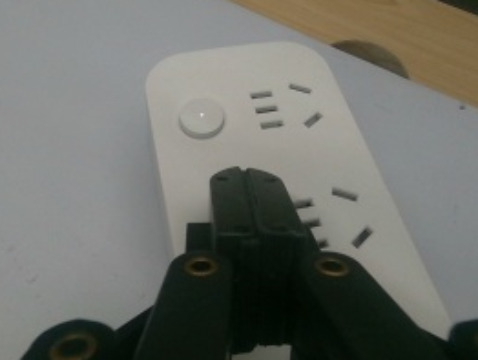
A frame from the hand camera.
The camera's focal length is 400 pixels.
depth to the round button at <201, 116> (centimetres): 12.8
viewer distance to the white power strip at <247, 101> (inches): 5.3
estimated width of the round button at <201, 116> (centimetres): 1.4
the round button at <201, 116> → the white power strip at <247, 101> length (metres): 0.018
